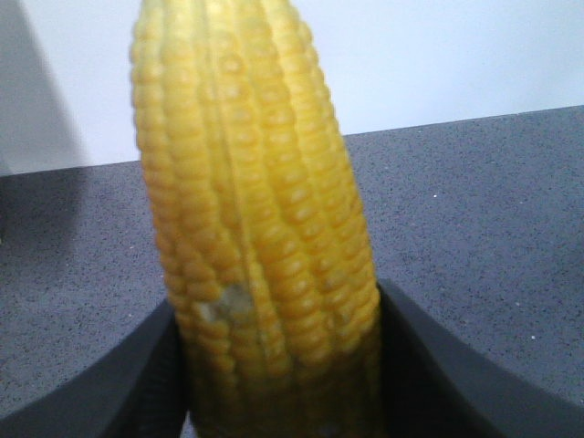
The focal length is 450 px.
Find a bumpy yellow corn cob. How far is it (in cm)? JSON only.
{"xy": [262, 239], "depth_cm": 8.7}
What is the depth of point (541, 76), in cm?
55.9
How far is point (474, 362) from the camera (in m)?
0.08
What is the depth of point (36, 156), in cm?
59.4
